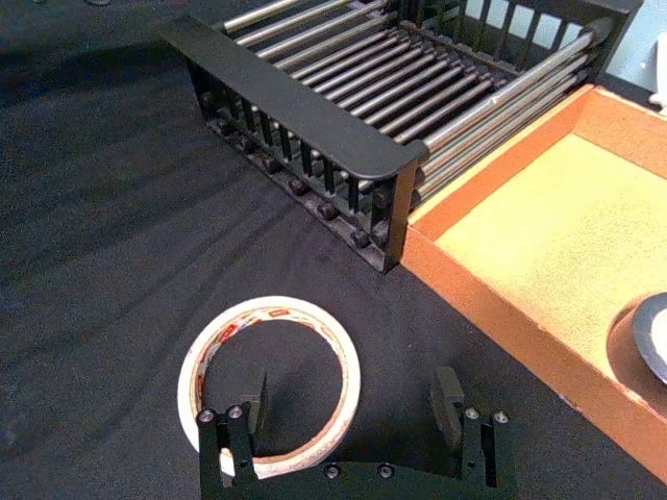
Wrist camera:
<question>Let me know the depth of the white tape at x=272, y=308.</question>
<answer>about 23.0 cm</answer>
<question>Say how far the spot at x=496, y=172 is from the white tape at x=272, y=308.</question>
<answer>about 16.8 cm</answer>
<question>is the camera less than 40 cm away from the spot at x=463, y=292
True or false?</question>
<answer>true</answer>
